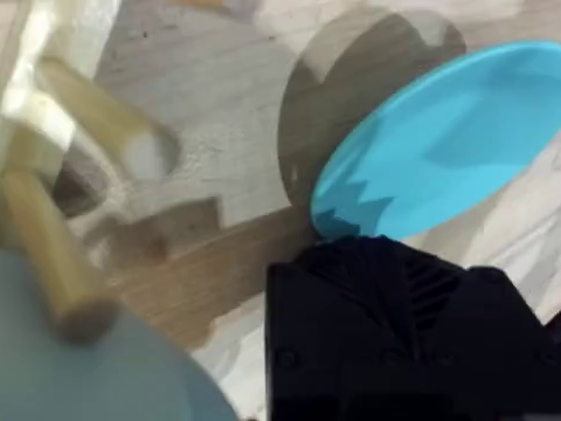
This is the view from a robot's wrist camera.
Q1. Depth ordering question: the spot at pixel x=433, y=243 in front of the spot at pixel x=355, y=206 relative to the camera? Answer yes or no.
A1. No

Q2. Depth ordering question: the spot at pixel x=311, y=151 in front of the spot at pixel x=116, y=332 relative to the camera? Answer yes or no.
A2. No

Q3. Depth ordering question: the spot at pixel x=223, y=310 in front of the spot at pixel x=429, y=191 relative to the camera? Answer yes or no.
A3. Yes

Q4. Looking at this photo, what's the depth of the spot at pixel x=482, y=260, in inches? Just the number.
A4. 13.3

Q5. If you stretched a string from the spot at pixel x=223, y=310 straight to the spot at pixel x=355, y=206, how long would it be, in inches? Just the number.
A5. 3.1

